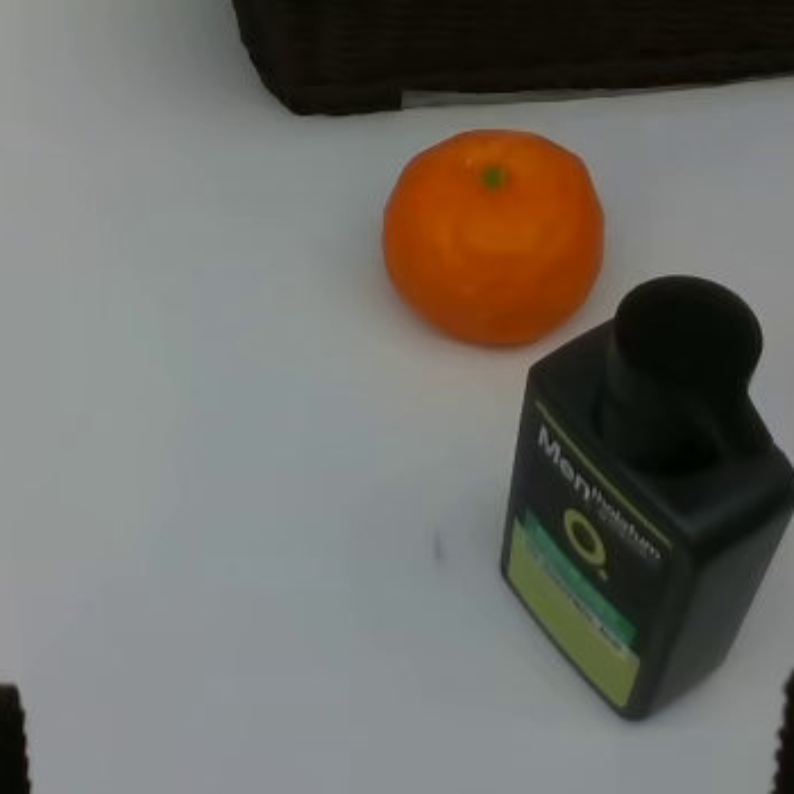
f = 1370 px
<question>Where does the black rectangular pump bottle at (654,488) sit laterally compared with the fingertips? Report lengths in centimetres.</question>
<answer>6.5 right</answer>
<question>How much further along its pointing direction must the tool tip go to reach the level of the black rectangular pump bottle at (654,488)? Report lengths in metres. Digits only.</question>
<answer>0.178</answer>
